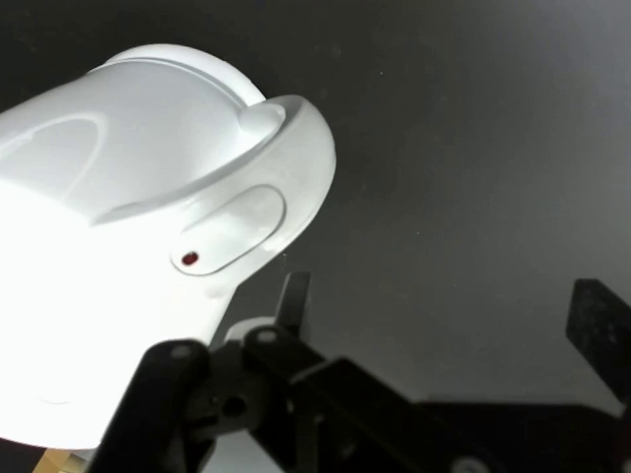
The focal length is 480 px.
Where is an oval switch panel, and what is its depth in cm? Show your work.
Location: (238, 226)
Edges: (175, 266), (282, 199)
Span in pixels = √((282 - 175)² + (266 - 199)²) = 126 px
Physical span ≈ 4.0 cm
Depth = focal length · physical span / span in pixels = 480 · 4.0 / 126 = 15.2 cm
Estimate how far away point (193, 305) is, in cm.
16.3
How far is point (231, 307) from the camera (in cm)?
39.2
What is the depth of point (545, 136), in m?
0.301
